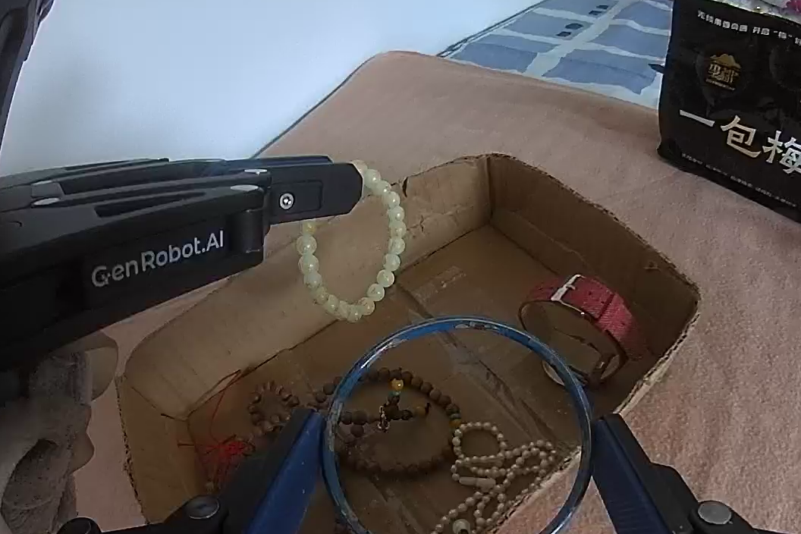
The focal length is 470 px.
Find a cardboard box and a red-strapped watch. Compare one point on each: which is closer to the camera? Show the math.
Cardboard box: pixel (493, 226), depth ≈ 32.0 cm
Red-strapped watch: pixel (577, 315), depth ≈ 20.1 cm
Depths: 20.1 < 32.0
Answer: red-strapped watch
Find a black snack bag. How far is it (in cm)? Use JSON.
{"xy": [767, 109], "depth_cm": 27.2}
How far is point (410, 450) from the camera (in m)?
0.222
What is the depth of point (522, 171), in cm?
27.2
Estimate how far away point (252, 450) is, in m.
0.218
